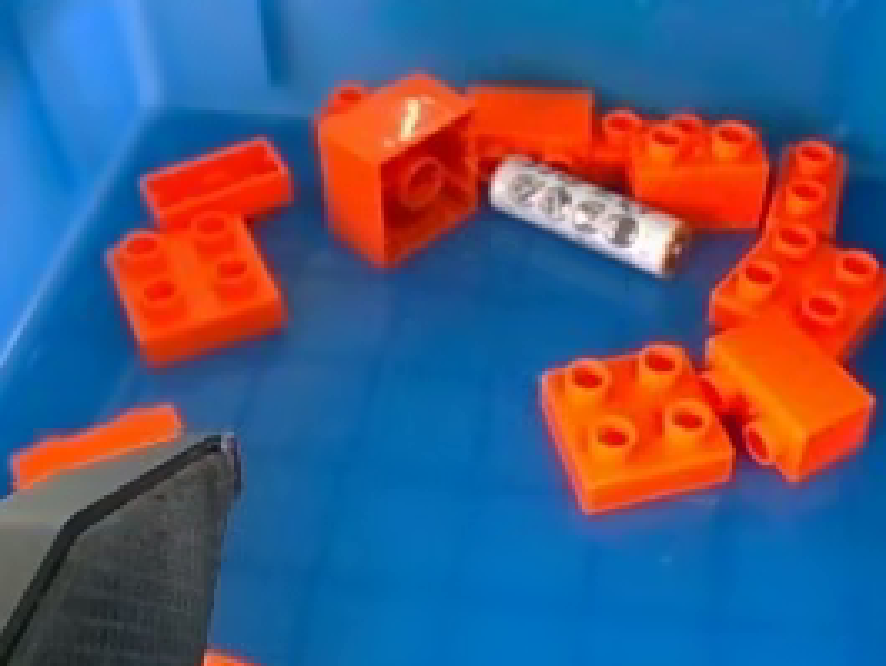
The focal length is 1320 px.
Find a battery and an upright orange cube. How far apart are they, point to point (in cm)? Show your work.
Battery: at (586, 212), depth ≈ 28.6 cm
Upright orange cube: at (396, 165), depth ≈ 28.2 cm
Offset across the image ≈ 4.2 cm
Depth offset = 28.6 - 28.2 = 0.4 cm
Straight-line distance = √(offset across the image² + depth offset²) = √(4.2² + 0.4²) = 4.2 cm
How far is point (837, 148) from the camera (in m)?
0.314
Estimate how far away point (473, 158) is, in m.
0.292
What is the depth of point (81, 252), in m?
0.290
